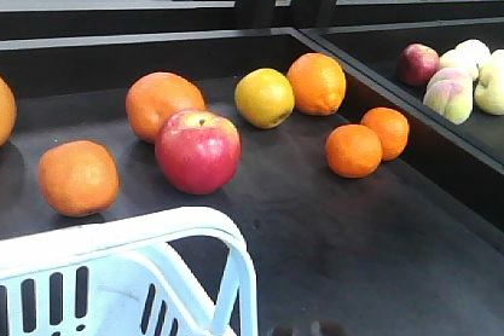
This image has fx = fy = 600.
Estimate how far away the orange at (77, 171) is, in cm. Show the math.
Actual size ≈ 7.3 cm
Edge pixels: (69, 141), (88, 214)
Apparent size = √((88 - 69)² + (214 - 141)²) = 75 px
Depth = focal length · actual size / apparent size = 600 · 7.3 / 75 = 58.4 cm
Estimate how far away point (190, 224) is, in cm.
26.6
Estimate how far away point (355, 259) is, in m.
0.675
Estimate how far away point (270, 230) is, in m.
0.675
